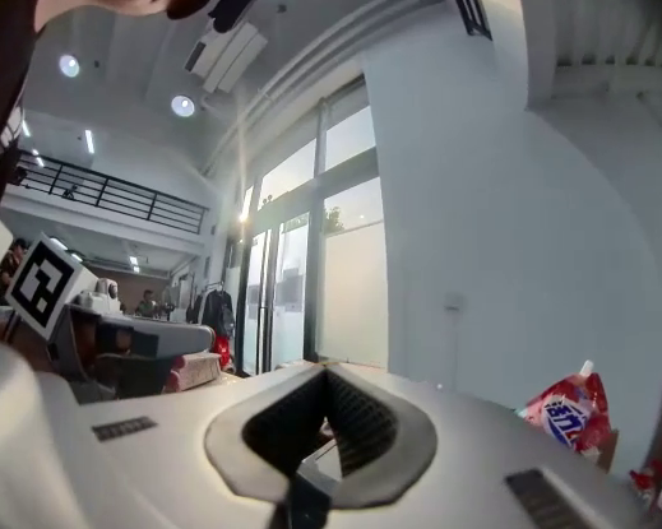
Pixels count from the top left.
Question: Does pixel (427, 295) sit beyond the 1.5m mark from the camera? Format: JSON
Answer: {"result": false}

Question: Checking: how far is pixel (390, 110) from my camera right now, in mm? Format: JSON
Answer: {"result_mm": 1421}

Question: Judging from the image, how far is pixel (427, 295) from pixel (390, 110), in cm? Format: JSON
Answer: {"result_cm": 161.2}

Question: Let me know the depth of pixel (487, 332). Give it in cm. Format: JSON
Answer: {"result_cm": 77.4}

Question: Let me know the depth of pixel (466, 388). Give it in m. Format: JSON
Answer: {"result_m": 0.759}

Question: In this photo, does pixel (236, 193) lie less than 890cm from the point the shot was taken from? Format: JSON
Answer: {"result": true}

